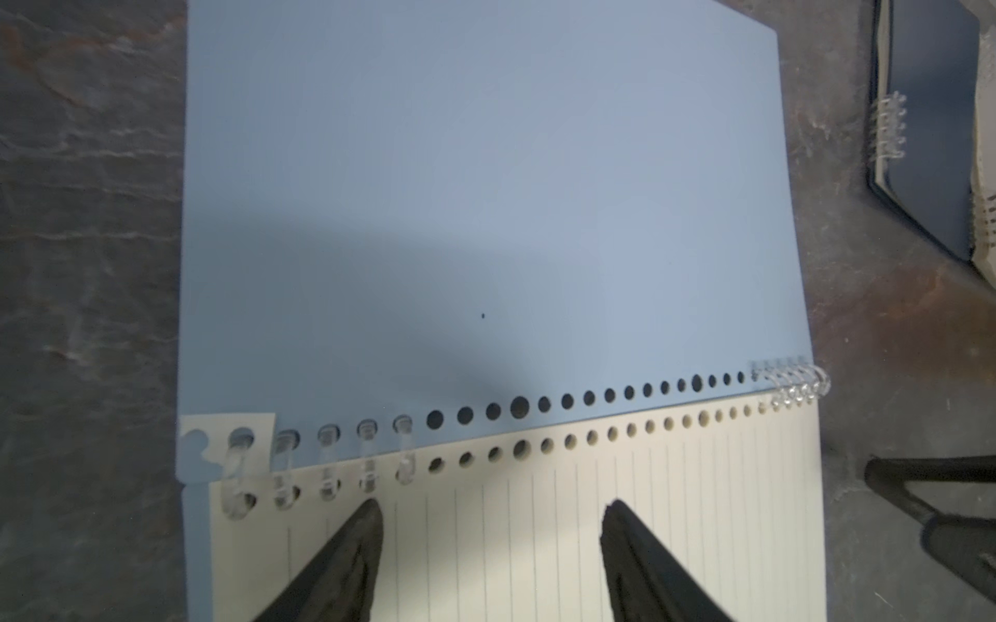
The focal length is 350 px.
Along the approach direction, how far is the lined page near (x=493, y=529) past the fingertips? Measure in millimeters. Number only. 8
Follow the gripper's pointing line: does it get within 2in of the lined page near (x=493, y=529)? Yep
